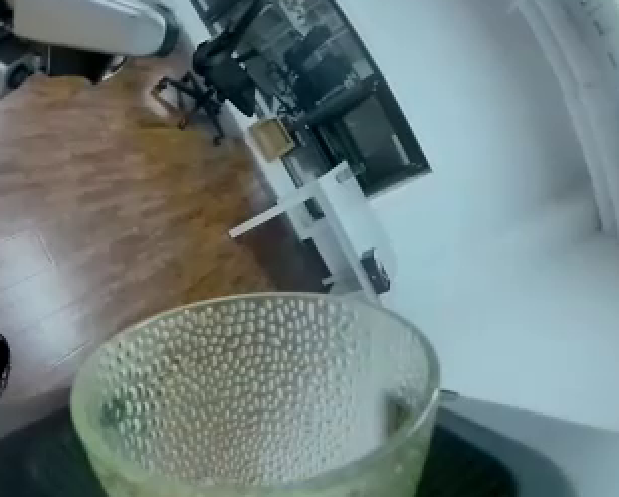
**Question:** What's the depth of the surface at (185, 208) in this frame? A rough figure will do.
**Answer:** around 1.6m

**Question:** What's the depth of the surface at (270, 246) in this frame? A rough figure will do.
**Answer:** around 2.2m

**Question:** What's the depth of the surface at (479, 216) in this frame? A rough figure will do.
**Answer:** around 2.2m

